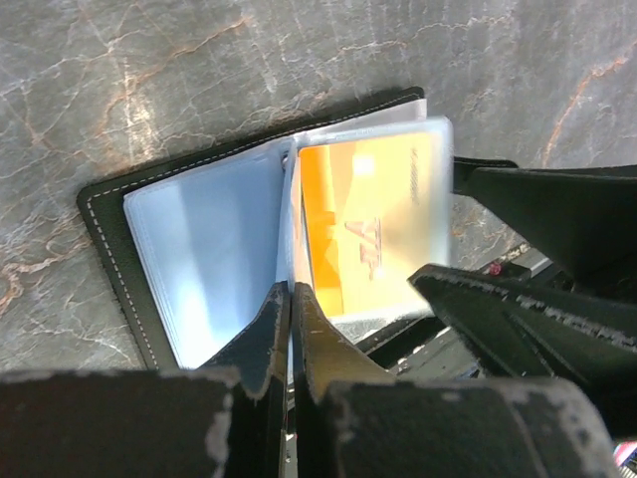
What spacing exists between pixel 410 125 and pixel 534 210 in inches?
3.15

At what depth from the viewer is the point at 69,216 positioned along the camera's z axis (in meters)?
0.135

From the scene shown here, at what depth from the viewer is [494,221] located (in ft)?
0.995

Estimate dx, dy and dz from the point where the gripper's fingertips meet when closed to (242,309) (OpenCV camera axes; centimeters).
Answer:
(-2.4, 1.2, 3.8)

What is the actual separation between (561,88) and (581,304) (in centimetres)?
21.6

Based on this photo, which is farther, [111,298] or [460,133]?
[460,133]

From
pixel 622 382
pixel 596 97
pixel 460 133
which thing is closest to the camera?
pixel 622 382

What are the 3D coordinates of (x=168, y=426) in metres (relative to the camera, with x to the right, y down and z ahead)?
(-0.011, 0.014, 0.030)

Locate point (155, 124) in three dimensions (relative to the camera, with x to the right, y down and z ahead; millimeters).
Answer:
(-55, -38, 143)

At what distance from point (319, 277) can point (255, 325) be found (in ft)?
0.312

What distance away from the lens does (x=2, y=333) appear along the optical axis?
134 millimetres

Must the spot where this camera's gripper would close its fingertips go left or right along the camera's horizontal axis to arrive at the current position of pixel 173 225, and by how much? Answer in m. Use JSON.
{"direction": "left", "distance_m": 0.044}

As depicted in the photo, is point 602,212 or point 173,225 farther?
point 602,212

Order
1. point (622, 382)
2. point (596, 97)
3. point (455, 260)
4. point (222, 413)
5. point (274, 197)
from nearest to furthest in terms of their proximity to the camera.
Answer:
point (222, 413)
point (622, 382)
point (274, 197)
point (455, 260)
point (596, 97)

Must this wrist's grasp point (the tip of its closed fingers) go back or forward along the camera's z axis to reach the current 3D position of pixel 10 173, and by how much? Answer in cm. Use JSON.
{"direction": "back", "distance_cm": 2.7}

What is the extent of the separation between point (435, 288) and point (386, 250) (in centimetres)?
3.9

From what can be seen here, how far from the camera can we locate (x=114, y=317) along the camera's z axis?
156 mm

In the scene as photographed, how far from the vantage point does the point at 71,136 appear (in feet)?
0.421

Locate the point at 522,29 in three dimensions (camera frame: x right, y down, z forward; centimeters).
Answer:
(11.6, -12.0, 25.1)

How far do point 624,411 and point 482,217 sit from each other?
166 mm

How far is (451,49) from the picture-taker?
8.69 inches

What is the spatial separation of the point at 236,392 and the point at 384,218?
0.166 metres

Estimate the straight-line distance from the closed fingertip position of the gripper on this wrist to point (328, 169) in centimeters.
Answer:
5.9

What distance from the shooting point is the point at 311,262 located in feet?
0.636

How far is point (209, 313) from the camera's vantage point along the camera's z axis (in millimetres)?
178

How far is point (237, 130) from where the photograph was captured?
0.162 meters
